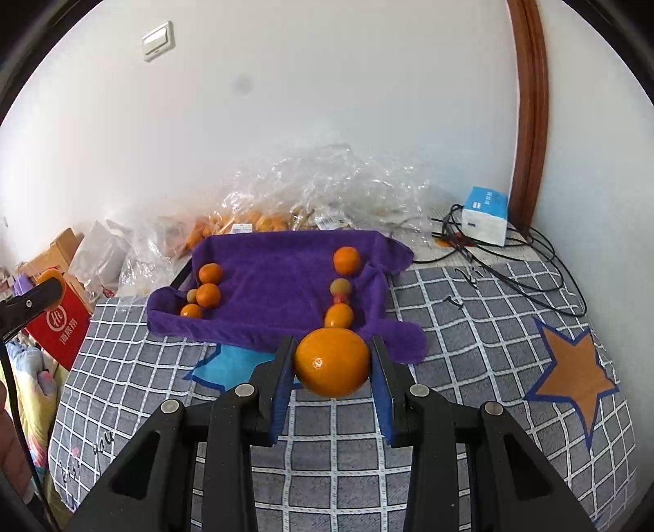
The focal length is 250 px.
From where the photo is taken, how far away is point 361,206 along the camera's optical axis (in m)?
0.453

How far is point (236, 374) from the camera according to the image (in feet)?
0.873

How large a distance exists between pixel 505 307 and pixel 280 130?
0.506 meters

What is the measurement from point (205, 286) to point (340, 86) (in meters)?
0.432

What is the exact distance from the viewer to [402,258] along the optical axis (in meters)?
0.380

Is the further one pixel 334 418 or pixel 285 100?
pixel 285 100

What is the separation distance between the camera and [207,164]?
482 millimetres

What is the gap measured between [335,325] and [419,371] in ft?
0.348

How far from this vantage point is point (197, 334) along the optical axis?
0.297 metres

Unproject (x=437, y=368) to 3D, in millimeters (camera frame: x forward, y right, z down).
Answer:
(241, 113, 95)

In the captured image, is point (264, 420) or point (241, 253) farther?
point (241, 253)

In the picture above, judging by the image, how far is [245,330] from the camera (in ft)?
0.892

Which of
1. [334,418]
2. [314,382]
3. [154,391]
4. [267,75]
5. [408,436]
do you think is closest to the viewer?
[408,436]

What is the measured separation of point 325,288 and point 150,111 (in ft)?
1.912

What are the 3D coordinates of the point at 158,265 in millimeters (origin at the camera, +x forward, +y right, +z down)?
(411, -340, -26)

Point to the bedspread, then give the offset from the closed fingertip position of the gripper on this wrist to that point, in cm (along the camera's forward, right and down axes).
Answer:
(470,319), offset (13.8, 16.6, 1.3)

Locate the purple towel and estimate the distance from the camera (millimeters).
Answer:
(278, 282), 371 millimeters

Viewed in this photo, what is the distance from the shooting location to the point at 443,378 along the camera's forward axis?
9.05 inches

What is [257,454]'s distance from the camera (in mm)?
192
